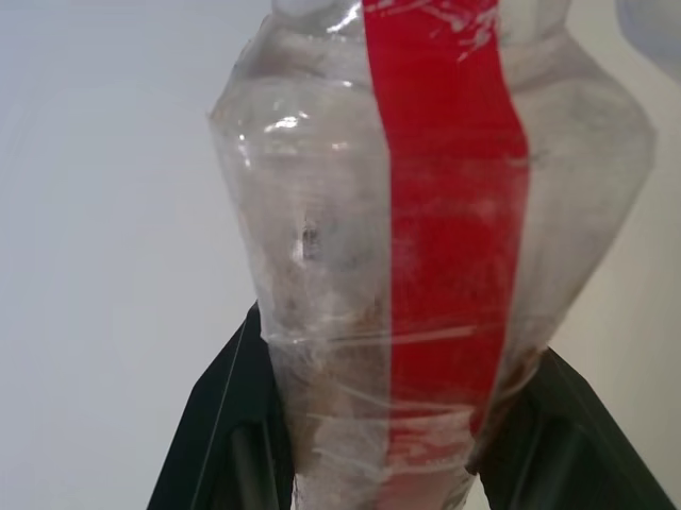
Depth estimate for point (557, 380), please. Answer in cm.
~6.9 cm
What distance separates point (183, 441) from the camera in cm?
~6.0 cm
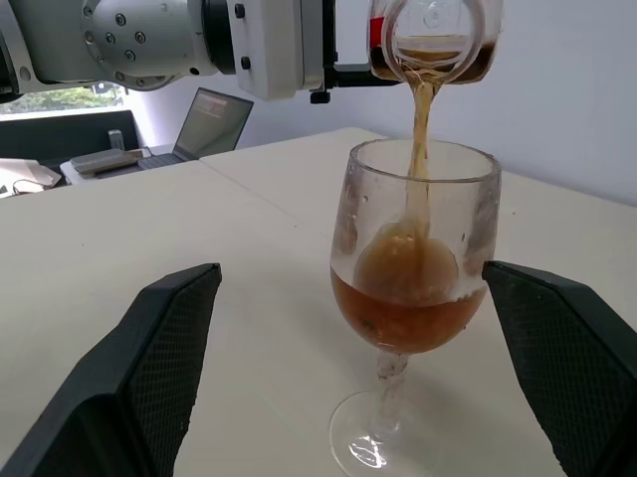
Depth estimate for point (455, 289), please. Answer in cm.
~15.6 cm
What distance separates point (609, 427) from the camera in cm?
~6.1 cm
